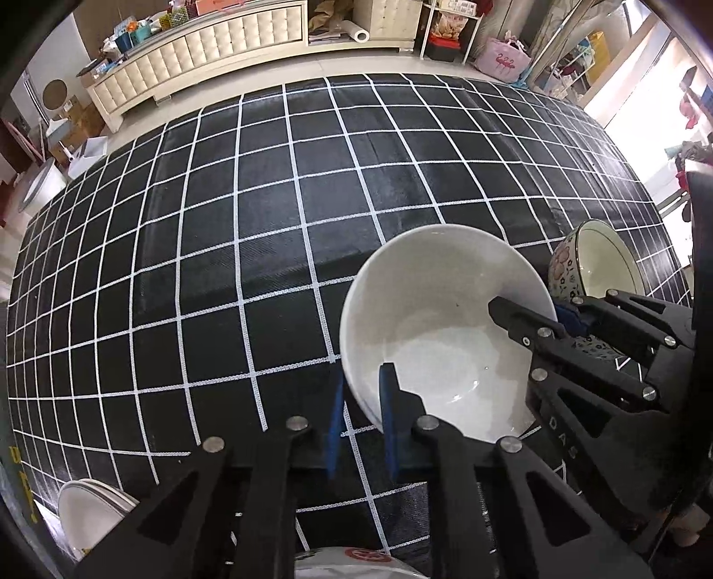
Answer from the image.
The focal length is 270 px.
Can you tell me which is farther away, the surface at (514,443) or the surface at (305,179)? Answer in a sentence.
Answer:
The more distant is the surface at (305,179).
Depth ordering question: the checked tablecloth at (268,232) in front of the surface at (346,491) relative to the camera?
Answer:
No
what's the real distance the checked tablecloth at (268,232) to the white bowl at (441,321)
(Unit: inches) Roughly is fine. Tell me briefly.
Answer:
approx 5 inches
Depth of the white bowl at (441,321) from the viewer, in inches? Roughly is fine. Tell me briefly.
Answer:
About 6 inches.
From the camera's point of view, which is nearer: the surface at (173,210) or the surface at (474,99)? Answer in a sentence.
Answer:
The surface at (173,210) sits closer.
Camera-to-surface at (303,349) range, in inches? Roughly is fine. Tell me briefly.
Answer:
About 6 inches from the camera.
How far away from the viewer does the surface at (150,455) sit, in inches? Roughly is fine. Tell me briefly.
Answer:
5 inches, roughly.
